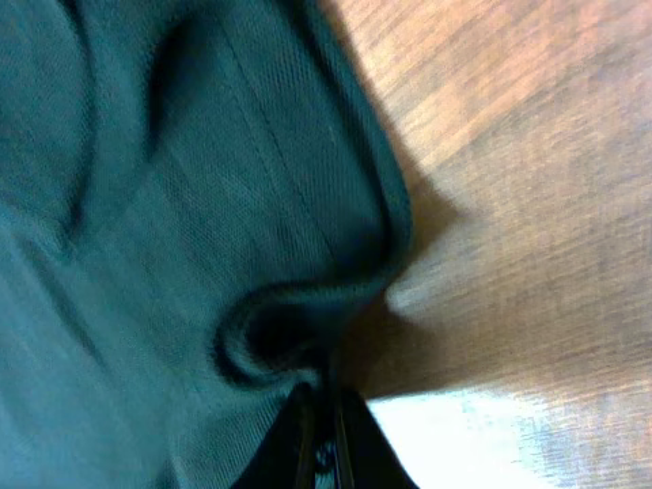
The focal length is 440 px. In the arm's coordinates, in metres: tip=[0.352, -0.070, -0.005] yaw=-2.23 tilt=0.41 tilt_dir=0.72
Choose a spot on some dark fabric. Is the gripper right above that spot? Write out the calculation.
Dark fabric: pixel (156, 209)
Where the gripper would land: (342, 387)
Offset right in the picture: about -0.046 m
Offset up in the picture: about 0.036 m
Picture right, in the arm's axes = (cos(yaw), sin(yaw)) = (cos(-2.23), sin(-2.23)) = (-0.612, -0.790)
Picture up, in the arm's axes = (-sin(yaw), cos(yaw)) = (0.790, -0.612)
Move = offset right * picture right + offset up * picture up = -0.046 * (-0.612, -0.790) + 0.036 * (0.790, -0.612) = (0.057, 0.014) m
Target = tip + move = (0.352, -0.070) + (0.057, 0.014) = (0.409, -0.056) m
Distance to move = sqrt(0.057^2 + 0.014^2) = 0.059 m
Lined up (within 0.02 m)? 0.059 >= 0.02, so no
